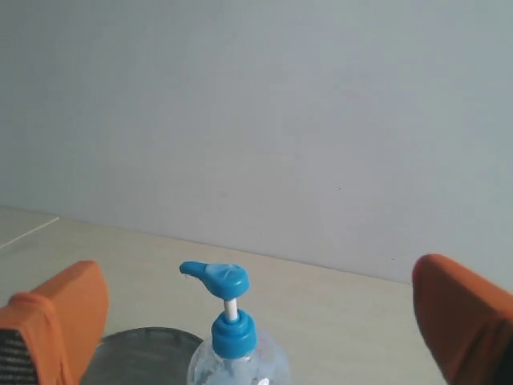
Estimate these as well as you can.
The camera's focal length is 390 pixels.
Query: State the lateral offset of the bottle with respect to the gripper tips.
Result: From here, 1.2 centimetres left.
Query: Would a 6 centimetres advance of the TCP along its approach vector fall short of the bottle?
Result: Yep
